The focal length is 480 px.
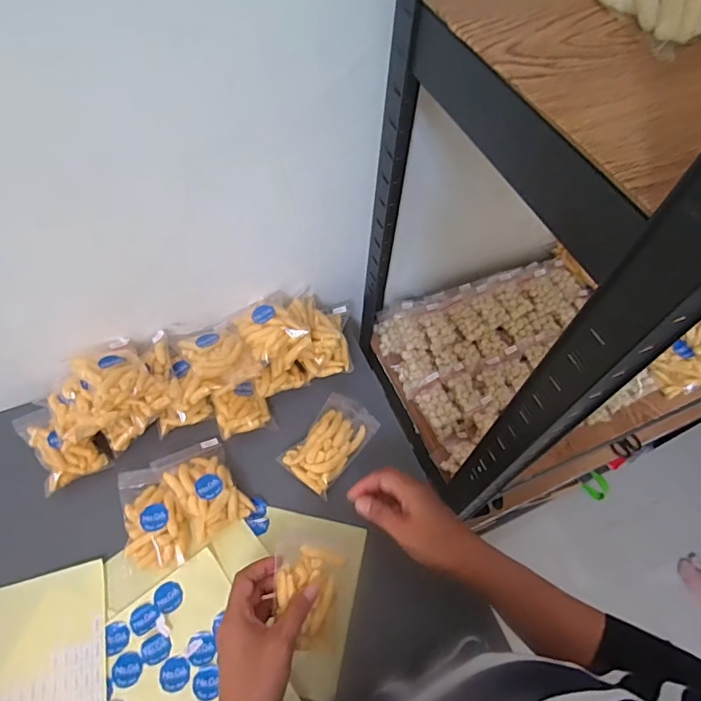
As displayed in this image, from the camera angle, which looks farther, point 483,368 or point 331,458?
point 483,368

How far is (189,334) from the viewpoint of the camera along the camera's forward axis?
0.615 m

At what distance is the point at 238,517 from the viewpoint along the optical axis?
527 mm

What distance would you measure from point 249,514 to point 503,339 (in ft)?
1.406

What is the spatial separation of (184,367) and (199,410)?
5.6 cm

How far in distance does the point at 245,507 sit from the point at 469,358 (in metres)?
0.354

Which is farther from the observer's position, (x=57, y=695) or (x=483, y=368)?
(x=483, y=368)

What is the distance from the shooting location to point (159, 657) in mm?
466

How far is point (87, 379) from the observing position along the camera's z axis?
516 millimetres

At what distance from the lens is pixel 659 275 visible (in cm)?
22.2

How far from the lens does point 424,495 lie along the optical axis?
0.452m

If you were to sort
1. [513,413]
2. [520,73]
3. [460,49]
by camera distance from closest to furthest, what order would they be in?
[520,73] < [460,49] < [513,413]

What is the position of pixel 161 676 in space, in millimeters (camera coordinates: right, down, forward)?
(-182, 313, 458)

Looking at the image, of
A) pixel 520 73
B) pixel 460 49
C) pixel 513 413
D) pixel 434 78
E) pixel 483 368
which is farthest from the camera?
pixel 483 368

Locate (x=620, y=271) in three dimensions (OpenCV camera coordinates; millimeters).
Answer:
(135, -39, 239)

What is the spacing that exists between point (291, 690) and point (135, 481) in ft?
0.886

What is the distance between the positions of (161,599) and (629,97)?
572 millimetres

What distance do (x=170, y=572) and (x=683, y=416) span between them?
1.050m

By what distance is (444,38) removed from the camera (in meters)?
0.314

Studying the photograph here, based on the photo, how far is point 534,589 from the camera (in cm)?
41.4

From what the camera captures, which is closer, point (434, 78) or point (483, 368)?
point (434, 78)

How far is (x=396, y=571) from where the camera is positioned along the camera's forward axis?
576 mm

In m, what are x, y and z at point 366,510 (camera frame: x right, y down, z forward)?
(0.016, 0.155, 0.464)
